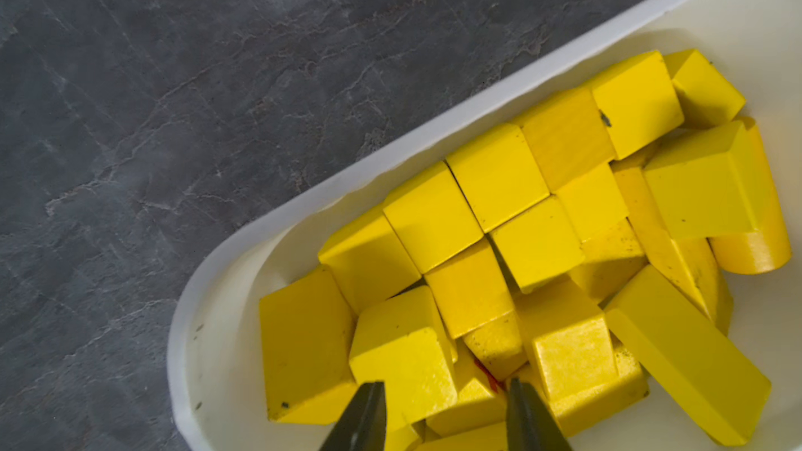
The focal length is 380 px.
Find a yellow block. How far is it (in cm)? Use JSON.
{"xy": [707, 375], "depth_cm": 14.9}
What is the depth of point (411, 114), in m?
0.169
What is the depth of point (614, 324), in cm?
16.2
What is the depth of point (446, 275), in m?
0.152
